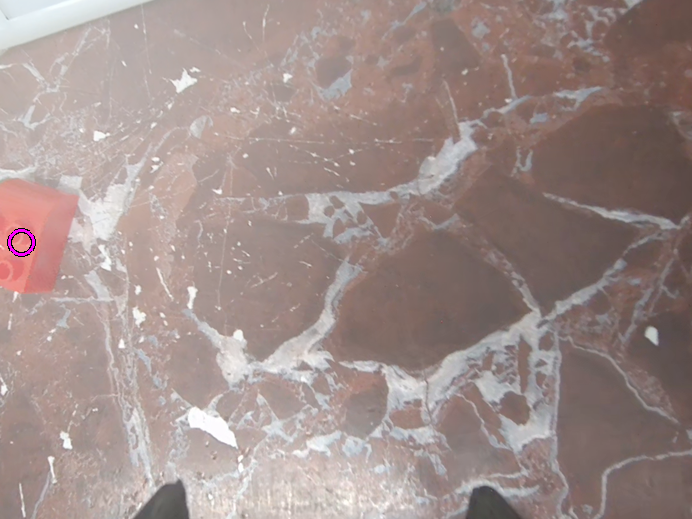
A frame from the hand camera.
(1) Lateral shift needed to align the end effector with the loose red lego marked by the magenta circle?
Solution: Left 13.3 centimeters
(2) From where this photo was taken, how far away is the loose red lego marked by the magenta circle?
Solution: 19.3 centimeters
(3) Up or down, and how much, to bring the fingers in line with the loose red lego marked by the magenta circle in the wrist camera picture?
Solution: Up 0.7 centimeters
